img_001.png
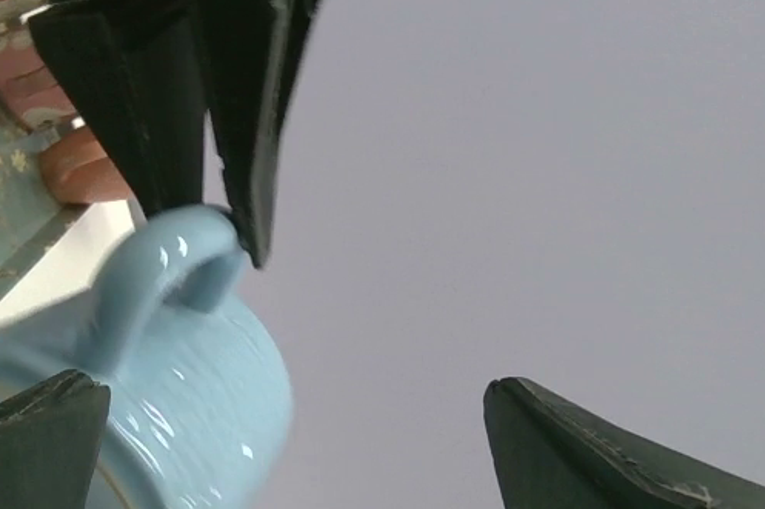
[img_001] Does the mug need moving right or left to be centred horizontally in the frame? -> Right
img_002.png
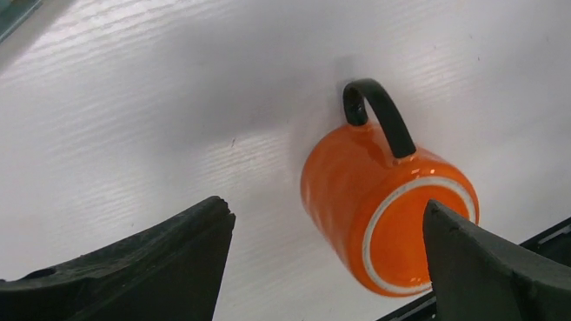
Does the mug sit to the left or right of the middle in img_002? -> Right
